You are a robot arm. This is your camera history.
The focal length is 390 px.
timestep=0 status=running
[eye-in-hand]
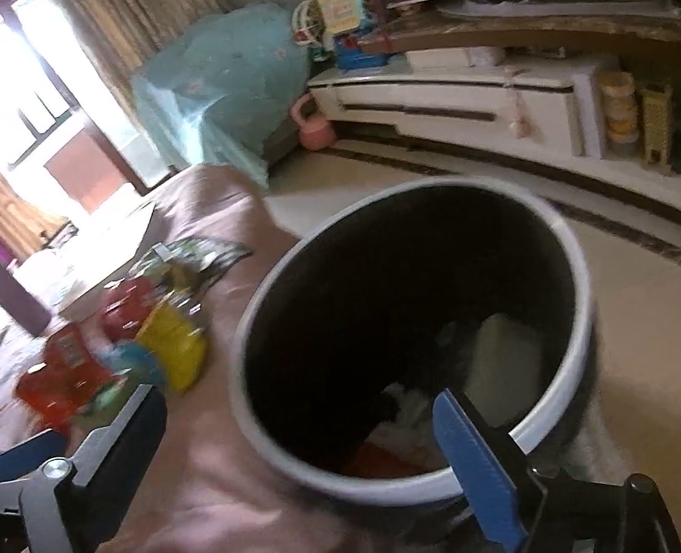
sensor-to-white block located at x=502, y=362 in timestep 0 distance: 0.25 m.
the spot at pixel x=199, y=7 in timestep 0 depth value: 1.90 m.
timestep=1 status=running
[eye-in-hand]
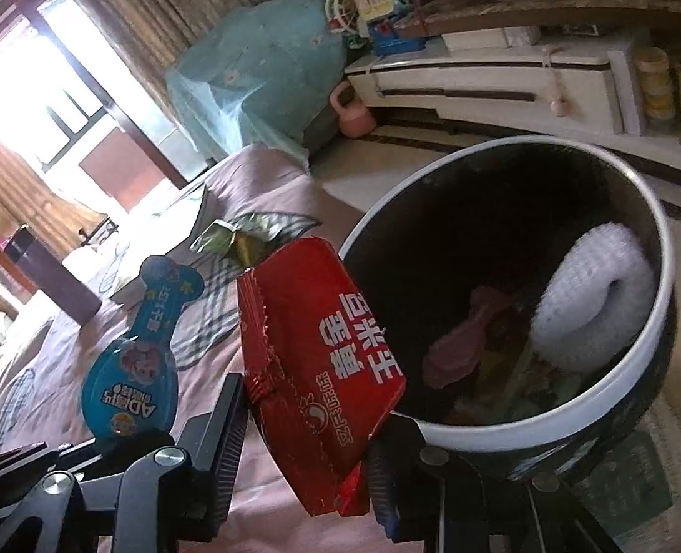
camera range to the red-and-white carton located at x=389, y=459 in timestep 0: 0.25 m.
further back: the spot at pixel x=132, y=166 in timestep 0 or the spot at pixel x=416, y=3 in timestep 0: The spot at pixel x=132, y=166 in timestep 0.
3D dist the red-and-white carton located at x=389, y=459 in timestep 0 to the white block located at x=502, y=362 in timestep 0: 0.10 m.
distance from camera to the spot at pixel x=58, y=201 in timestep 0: 2.91 m.
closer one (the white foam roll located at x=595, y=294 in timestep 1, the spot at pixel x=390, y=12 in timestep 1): The white foam roll located at x=595, y=294 in timestep 1.
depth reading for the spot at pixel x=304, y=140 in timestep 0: 1.66 m.
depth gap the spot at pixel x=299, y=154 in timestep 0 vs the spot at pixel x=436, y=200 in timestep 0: 1.49 m.
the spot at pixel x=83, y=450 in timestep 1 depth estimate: 0.13 m.
